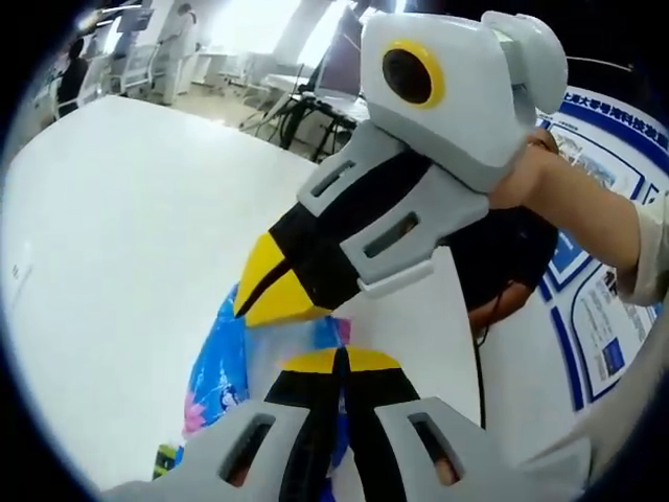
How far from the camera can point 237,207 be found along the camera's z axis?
24.1cm

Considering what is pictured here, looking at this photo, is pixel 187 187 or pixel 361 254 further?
pixel 187 187

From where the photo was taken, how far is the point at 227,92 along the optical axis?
9.214 feet

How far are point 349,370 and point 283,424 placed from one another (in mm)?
42

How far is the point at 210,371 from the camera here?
8.8 cm

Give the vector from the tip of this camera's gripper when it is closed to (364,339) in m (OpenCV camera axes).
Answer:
(0.024, 0.038, 0.079)

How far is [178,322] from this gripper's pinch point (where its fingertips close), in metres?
0.13

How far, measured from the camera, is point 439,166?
0.09 meters

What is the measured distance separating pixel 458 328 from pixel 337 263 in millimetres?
278

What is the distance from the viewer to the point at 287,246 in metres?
0.10

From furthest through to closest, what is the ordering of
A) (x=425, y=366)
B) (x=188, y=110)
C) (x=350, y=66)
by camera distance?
(x=188, y=110)
(x=350, y=66)
(x=425, y=366)

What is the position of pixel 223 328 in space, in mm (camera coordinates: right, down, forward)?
(-67, 45, 105)

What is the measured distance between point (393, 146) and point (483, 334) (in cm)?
75.1

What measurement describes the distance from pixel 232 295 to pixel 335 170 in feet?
0.32

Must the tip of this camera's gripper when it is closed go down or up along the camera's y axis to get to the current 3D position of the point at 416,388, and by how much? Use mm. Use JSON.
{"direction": "down", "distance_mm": 93}

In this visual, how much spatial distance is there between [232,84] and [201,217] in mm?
4258

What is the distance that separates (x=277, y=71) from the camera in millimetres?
2866

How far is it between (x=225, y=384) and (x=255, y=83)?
240.5 centimetres

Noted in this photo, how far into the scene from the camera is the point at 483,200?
0.252 feet

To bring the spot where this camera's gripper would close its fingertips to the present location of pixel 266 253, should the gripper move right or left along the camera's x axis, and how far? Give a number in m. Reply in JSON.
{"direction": "left", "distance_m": 0.034}

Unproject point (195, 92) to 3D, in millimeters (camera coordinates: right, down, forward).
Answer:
(-2458, -2619, 2376)

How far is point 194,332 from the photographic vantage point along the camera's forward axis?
0.13 metres

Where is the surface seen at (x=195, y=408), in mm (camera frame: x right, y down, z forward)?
(-77, 84, 74)

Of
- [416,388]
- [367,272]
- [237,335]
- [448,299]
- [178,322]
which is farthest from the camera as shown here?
[448,299]

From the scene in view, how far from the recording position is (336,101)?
44.1cm

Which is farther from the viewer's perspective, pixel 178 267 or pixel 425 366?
pixel 425 366

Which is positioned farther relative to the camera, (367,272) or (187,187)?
(187,187)
